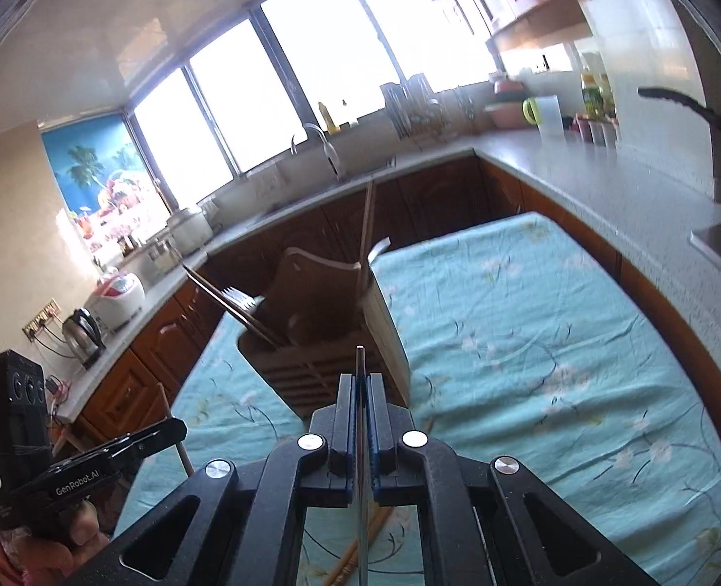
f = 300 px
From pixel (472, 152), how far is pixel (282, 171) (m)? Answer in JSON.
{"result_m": 1.06}
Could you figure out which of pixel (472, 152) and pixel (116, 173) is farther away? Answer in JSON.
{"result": "pixel (116, 173)"}
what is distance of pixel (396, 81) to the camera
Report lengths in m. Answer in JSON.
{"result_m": 1.31}
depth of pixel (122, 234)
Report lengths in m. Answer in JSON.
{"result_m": 1.40}
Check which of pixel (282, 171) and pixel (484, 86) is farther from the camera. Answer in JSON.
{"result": "pixel (282, 171)"}
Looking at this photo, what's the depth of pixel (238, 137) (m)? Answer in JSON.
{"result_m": 1.54}
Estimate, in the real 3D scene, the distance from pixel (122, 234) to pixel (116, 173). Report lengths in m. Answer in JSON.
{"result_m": 0.44}
